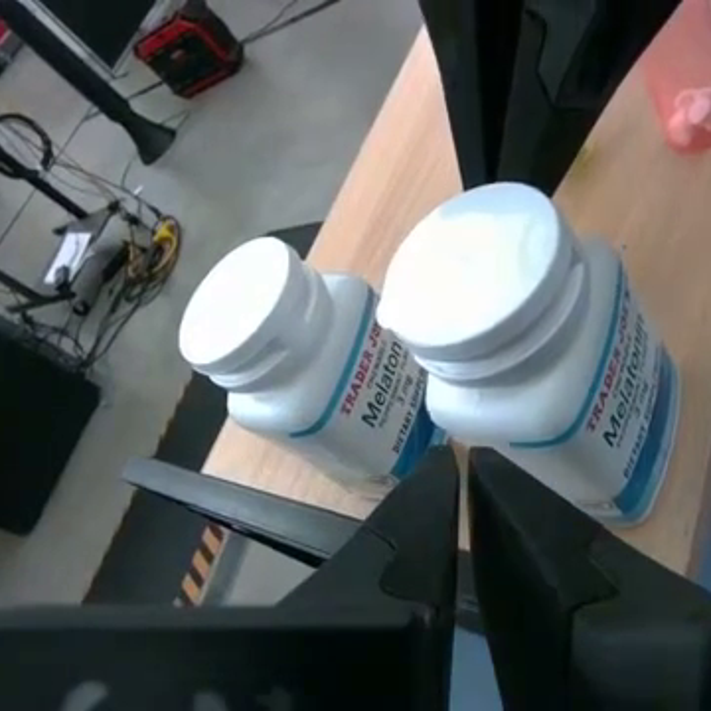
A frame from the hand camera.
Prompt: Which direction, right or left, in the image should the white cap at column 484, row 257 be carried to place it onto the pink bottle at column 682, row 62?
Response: right

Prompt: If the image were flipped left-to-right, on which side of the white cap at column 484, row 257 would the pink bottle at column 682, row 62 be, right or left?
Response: left

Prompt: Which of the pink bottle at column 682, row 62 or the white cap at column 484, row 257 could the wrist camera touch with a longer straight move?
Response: the pink bottle

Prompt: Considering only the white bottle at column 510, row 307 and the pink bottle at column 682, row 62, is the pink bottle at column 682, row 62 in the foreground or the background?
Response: the background

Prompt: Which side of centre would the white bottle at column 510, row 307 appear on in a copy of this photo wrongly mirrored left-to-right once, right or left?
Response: left

